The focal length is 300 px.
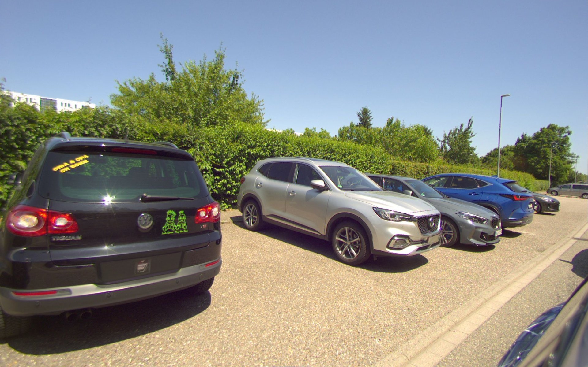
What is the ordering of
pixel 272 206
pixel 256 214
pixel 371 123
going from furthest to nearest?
1. pixel 371 123
2. pixel 256 214
3. pixel 272 206

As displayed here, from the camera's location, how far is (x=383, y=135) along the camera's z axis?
63.1 ft

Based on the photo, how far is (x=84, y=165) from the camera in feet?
7.99

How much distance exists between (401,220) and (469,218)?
268cm

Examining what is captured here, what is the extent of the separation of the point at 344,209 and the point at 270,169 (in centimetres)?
229

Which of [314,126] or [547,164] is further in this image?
[547,164]

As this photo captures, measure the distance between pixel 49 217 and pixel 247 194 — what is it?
191 inches

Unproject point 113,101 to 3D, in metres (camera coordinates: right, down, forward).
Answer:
(-5.95, -2.54, 10.26)

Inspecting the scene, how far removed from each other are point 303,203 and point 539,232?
8260 millimetres

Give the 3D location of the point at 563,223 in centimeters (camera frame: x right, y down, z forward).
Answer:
(1052, 159, 1171)

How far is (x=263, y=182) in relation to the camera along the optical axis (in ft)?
21.6

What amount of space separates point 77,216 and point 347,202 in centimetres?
368

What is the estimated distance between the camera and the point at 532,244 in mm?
7345

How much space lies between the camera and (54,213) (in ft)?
7.12

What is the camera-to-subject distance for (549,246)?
726 cm

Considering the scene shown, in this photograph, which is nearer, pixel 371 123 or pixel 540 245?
pixel 540 245

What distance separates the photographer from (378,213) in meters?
4.57

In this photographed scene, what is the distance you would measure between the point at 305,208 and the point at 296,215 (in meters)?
0.28

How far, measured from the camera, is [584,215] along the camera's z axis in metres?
14.9

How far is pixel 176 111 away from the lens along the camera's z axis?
1000 centimetres

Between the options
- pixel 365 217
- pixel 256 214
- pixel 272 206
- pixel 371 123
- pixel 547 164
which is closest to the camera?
pixel 365 217

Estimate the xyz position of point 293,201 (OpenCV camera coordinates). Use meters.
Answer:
(0.06, 0.40, 5.86)

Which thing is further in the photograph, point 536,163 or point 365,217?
point 536,163
